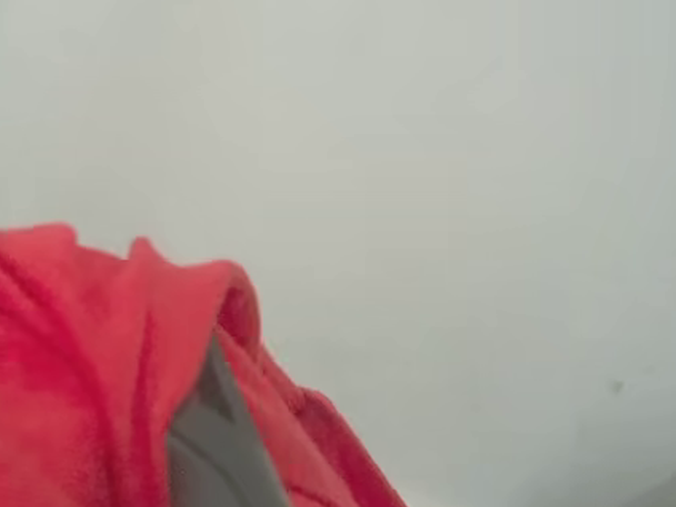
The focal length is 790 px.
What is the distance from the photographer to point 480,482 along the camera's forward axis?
69.5 centimetres

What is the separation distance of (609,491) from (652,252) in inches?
8.15

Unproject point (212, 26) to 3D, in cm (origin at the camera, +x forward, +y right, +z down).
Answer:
(59.5, -9.6, -17.5)

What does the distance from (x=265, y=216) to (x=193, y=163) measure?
0.247 ft

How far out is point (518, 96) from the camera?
0.559 metres

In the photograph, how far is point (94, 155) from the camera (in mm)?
672

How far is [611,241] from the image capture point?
0.583 metres

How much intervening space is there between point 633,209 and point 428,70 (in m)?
0.165

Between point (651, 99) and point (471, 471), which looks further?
point (471, 471)

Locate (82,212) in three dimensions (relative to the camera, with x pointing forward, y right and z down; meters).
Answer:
(0.698, -0.237, -0.040)

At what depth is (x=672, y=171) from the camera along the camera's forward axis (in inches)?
21.76

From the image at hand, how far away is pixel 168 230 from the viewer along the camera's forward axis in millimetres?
681

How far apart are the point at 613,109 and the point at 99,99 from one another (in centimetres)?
39.0

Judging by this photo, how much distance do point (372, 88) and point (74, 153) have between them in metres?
0.278

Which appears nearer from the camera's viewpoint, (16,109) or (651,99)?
(651,99)

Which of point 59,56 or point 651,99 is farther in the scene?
point 59,56

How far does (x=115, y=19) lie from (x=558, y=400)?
0.461 m

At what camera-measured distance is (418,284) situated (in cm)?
63.6

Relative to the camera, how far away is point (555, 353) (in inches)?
24.72

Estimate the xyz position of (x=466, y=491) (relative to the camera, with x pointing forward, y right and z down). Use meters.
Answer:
(0.704, 0.108, 0.206)

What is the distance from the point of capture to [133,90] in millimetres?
636
